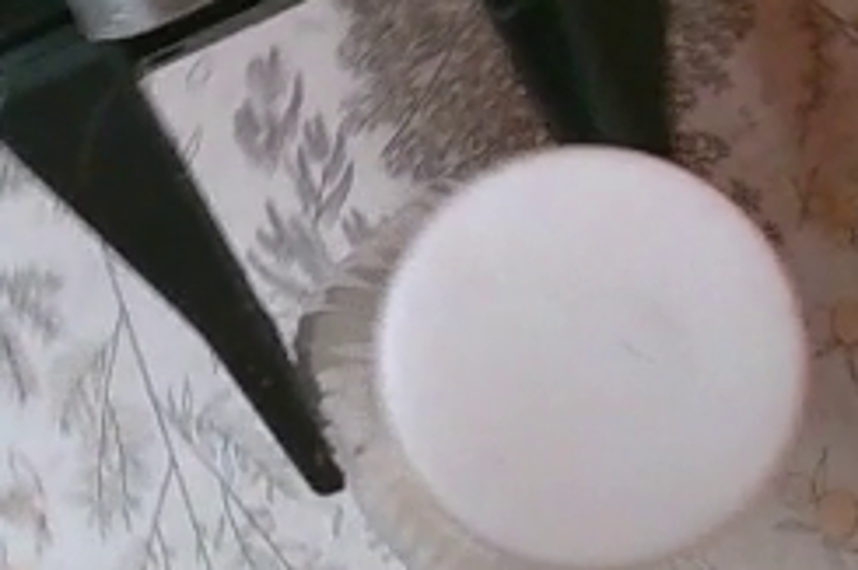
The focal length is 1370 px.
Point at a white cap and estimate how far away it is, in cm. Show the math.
Position in the image: (590, 337)
Edges: (441, 209), (740, 509)
Size in the image = √((740 − 441)² + (509 − 209)²) = 424 px
Real size ≈ 3.8 cm
Depth = focal length × real size / size in the image = 1370 × 3.8 / 424 = 12.3 cm
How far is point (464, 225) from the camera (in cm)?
12.4
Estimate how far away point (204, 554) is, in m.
0.34
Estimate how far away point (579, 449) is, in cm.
12.2
